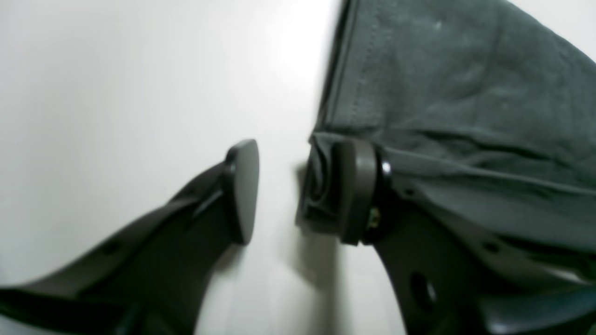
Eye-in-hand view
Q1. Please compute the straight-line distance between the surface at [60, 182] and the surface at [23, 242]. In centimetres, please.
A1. 3.3

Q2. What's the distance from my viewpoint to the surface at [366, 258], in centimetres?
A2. 13.8

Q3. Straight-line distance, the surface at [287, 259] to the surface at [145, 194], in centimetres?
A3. 7.7

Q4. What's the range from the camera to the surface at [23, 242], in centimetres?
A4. 11.3

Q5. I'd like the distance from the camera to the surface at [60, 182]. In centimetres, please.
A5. 11.5

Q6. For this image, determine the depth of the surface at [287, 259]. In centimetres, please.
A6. 13.3

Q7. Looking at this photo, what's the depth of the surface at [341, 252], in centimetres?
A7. 13.6

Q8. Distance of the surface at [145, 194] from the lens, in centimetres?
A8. 12.2

